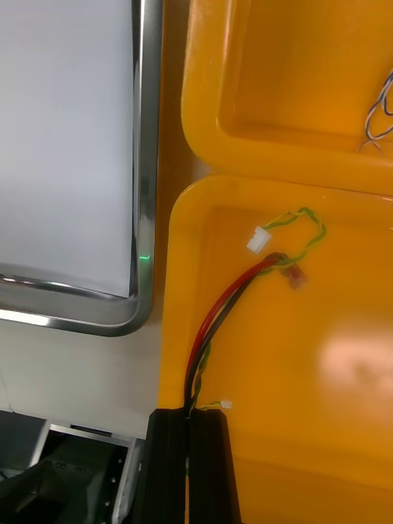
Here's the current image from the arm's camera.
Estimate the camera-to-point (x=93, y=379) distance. 31.0 cm
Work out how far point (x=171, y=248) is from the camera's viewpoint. 16.2 cm
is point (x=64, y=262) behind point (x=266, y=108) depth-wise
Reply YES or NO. YES
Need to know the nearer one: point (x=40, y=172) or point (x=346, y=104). point (x=346, y=104)
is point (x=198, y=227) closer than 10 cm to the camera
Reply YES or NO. NO
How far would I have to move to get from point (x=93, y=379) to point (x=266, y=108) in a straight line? 27.4 cm
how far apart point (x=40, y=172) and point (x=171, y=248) 12.5 cm
